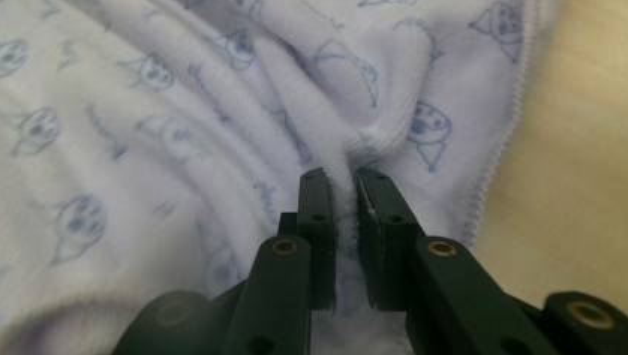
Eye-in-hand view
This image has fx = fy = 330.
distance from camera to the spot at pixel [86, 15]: 17.6 cm
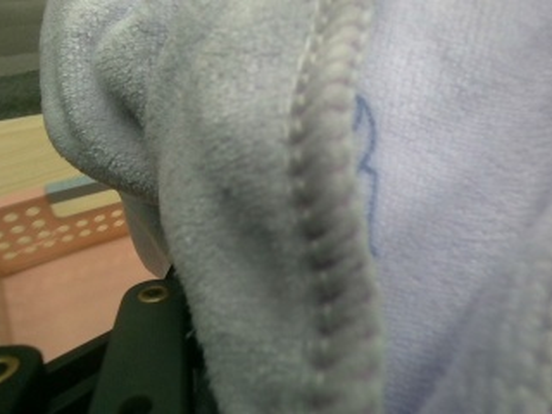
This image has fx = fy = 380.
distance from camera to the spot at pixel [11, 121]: 41.3 cm
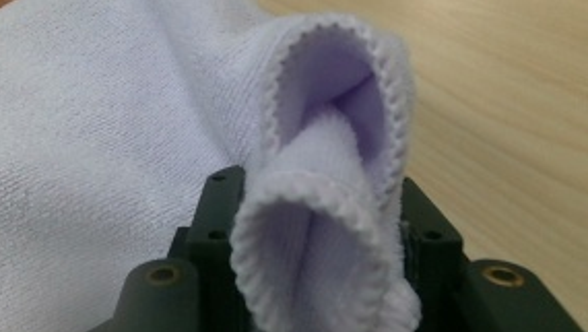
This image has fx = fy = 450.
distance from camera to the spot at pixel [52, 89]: 13.3 cm
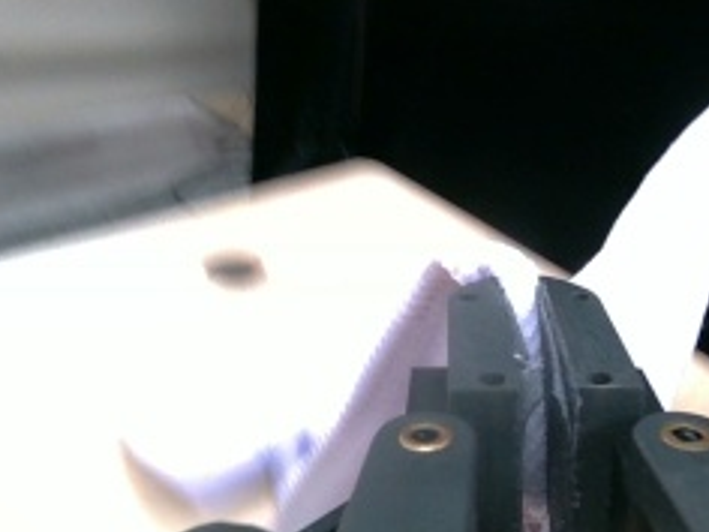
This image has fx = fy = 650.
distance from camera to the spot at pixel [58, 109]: 160.8 cm
